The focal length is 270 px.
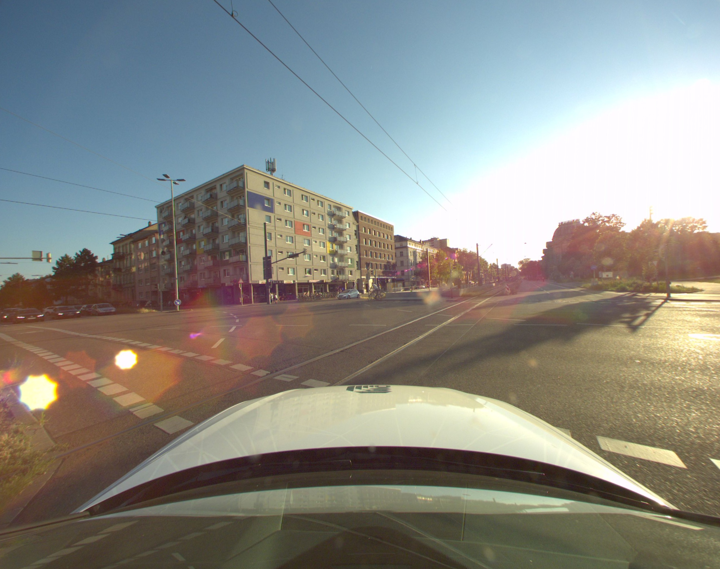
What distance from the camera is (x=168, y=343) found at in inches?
323

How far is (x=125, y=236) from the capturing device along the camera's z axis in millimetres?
69773

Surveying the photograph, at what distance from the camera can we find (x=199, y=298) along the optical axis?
4868cm

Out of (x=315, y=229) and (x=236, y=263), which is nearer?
(x=236, y=263)

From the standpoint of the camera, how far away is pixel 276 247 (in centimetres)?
4524

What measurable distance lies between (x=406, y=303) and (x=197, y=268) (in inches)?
1724

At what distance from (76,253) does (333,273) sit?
2642 inches

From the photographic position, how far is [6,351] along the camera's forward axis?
843 cm

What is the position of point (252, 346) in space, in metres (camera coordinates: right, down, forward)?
(-3.02, 1.69, 7.22)

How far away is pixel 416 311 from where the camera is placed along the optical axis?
48.4 feet

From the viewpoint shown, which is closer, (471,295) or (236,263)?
(471,295)

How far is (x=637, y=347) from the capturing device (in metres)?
5.37

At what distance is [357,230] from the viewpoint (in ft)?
221

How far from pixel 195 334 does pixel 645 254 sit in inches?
1568

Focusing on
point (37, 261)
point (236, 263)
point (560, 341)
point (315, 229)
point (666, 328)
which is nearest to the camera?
point (560, 341)

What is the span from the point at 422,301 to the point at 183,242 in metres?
49.5

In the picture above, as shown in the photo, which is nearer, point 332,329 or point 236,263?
point 332,329

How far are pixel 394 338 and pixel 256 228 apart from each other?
4017 centimetres

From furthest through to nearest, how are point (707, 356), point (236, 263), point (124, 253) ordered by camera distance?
point (124, 253) > point (236, 263) > point (707, 356)

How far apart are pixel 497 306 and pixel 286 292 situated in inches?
1770

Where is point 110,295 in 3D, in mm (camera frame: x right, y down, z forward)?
(-68171, 3323, 72081)

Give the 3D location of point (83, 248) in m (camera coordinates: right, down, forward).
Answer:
(-72.52, -8.66, 69.45)

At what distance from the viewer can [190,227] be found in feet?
164
